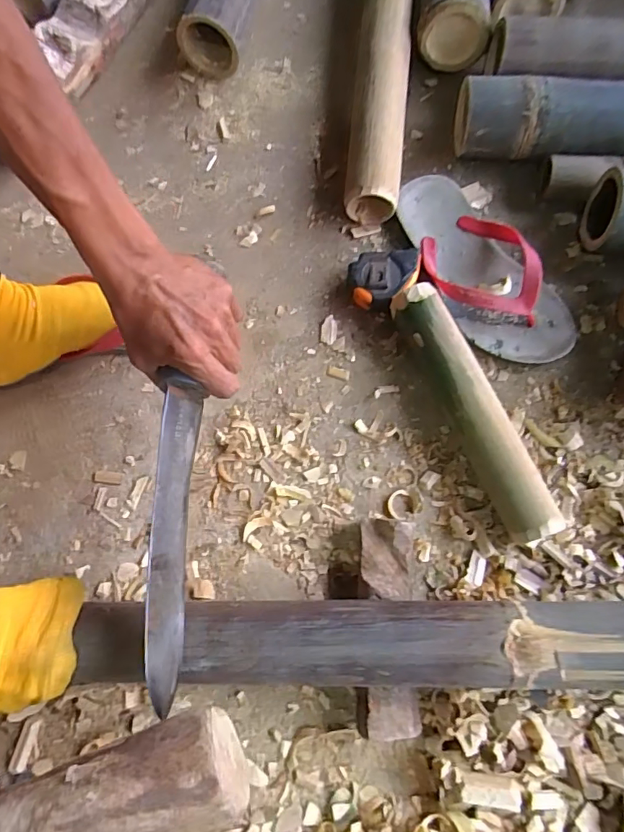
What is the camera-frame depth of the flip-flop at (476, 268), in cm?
51.6
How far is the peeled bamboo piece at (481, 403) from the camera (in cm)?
47.3
